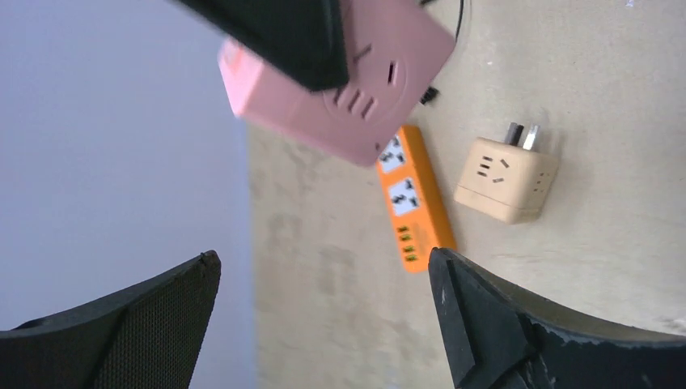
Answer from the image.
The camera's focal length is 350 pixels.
How long is a straight line from the fingertips to the orange socket strip?
[A] 0.22 metres [B] 0.41 metres

A

Do I correct left or right to get aligned with the beige cube adapter?
[A] left [B] right

B

